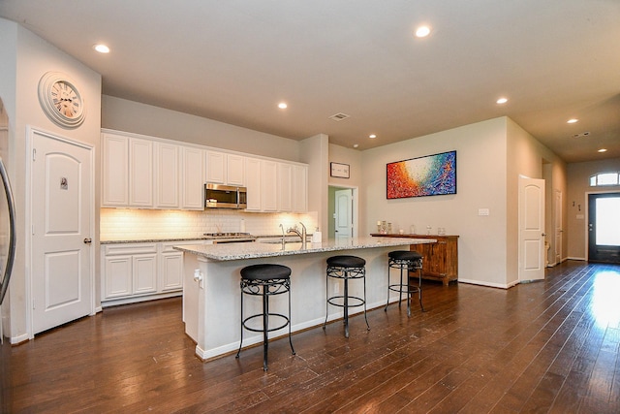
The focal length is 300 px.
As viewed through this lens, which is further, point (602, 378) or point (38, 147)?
point (38, 147)

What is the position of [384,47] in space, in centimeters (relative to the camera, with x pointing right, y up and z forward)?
(77, 166, 316)

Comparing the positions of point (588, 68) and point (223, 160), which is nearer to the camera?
point (588, 68)

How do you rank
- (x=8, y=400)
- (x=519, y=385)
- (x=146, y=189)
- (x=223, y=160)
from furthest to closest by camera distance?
(x=223, y=160)
(x=146, y=189)
(x=519, y=385)
(x=8, y=400)

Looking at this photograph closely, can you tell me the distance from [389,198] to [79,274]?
579 centimetres

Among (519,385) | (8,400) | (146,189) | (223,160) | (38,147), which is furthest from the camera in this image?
(223,160)

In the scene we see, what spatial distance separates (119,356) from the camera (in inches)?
101

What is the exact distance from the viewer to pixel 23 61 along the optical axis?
9.64 ft

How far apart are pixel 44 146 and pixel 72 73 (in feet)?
3.05

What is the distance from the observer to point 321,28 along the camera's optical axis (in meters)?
2.85

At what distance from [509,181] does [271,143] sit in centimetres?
449

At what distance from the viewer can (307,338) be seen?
2980 mm

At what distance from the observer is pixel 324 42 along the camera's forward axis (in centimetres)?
305

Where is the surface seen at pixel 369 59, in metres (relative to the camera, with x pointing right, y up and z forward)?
(0.67, 1.64, 3.38)

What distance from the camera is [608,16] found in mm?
2650

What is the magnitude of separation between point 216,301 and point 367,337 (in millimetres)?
1513

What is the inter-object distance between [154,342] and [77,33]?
3.07 m

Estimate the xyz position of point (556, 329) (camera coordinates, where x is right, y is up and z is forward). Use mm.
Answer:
(2629, -1301, 3230)

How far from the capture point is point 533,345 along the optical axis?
2.81m

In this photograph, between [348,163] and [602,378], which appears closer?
[602,378]

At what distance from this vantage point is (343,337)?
3.00 m

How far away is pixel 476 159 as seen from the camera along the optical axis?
558 centimetres

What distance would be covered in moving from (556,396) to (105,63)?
17.0 feet
